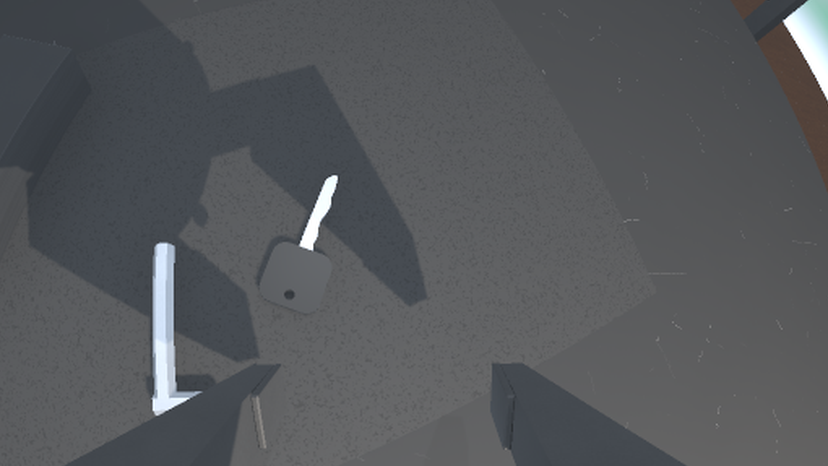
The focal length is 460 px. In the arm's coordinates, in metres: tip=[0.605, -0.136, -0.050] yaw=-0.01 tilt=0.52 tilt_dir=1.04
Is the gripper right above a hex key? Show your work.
Hex key: at (164, 332)
Spot straight below the gripper: (370, 390)
Error right in the image: about -0.076 m
Error up in the image: about 0.017 m
Image right, in the arm's axes = (cos(yaw), sin(yaw)) = (cos(-0.01), sin(-0.01)) = (1.000, -0.010)
Image up, in the arm's axes = (-sin(yaw), cos(yaw)) = (0.010, 1.000)
Move = error right * image right + error up * image up = -0.076 * (1.000, -0.010) + 0.017 * (0.010, 1.000) = (-0.076, 0.018) m
Goal = tip + move = (0.605, -0.136) + (-0.076, 0.018) = (0.529, -0.118) m
Length of the move = sqrt((-0.076)^2 + 0.018^2) = 0.078 m
Lined up (within 0.02 m)? 0.078 >= 0.02, so no
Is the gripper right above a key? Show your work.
Key: at (301, 265)
Spot straight below the gripper: (370, 390)
Error right in the image: about -0.027 m
Error up in the image: about 0.046 m
Image right, in the arm's axes = (cos(yaw), sin(yaw)) = (cos(-0.01), sin(-0.01)) = (1.000, -0.010)
Image up, in the arm's axes = (-sin(yaw), cos(yaw)) = (0.010, 1.000)
Move = error right * image right + error up * image up = -0.027 * (1.000, -0.010) + 0.046 * (0.010, 1.000) = (-0.027, 0.046) m
Goal = tip + move = (0.605, -0.136) + (-0.027, 0.046) = (0.578, -0.090) m
Length of the move = sqrt((-0.027)^2 + 0.046^2) = 0.053 m
Lined up (within 0.02 m)? 0.053 >= 0.02, so no
